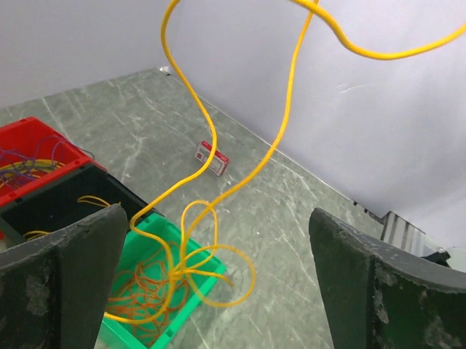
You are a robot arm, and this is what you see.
If something struck the black bin at x=46, y=210 on its left as seen in the photo, would the black bin at x=46, y=210 move toward the middle or the edge of the frame? Return JSON.
Answer:
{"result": "the middle"}
If you faced the camera, which of your ears, right or left, would be farther from the black bin at x=46, y=210? Return JSON.
Answer:
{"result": "left"}
